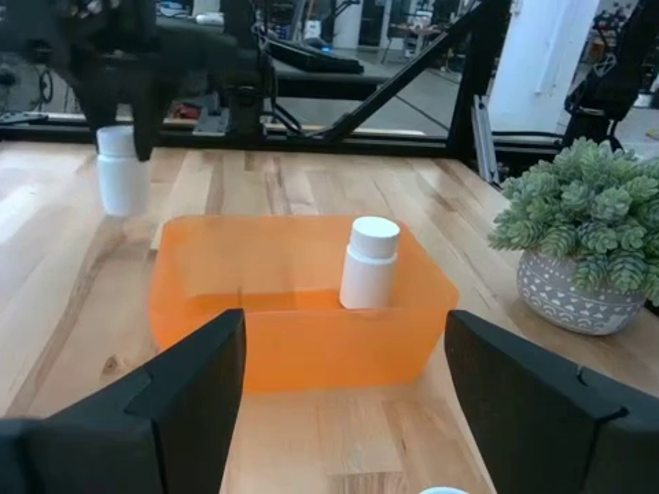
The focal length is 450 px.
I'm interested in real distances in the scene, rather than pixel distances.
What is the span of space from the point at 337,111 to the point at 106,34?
0.50 metres

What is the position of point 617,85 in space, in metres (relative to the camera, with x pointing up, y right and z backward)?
(0.243, 0.433, -0.689)

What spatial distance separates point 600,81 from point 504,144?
0.16 m

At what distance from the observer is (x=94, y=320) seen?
327 millimetres

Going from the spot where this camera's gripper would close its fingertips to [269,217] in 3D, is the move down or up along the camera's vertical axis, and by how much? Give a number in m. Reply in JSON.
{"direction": "up", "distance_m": 0.044}

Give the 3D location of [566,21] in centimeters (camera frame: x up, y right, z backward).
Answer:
(153.9, 161.0, -310.1)

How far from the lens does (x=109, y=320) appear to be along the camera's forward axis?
32.9cm

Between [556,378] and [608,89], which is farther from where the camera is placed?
[608,89]

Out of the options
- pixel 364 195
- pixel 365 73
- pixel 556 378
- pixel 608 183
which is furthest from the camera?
pixel 365 73

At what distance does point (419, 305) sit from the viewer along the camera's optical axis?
0.31 metres

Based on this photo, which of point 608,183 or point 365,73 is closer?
point 608,183

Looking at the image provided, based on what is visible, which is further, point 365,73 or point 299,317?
point 365,73

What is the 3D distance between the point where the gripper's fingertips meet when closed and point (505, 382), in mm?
40

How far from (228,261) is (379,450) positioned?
0.586 feet

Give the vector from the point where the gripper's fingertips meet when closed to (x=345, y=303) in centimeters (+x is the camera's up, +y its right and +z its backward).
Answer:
(-2.6, 0.8, -24.9)

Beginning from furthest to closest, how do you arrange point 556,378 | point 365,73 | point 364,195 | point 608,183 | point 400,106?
point 365,73
point 400,106
point 364,195
point 608,183
point 556,378

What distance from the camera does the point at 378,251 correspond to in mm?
324

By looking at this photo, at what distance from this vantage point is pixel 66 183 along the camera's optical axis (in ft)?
1.73

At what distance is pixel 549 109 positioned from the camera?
3381mm

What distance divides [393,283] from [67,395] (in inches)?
9.17

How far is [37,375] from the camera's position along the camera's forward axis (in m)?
0.28

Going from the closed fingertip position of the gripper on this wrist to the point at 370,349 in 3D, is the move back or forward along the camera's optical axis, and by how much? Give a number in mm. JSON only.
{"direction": "forward", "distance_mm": 167}

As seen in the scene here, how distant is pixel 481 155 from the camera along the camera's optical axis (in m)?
0.72

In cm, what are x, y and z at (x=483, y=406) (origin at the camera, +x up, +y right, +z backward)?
(-3.2, 3.0, -8.8)

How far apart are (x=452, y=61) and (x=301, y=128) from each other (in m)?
0.26

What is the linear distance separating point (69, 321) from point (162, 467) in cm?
31.7

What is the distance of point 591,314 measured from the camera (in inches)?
13.75
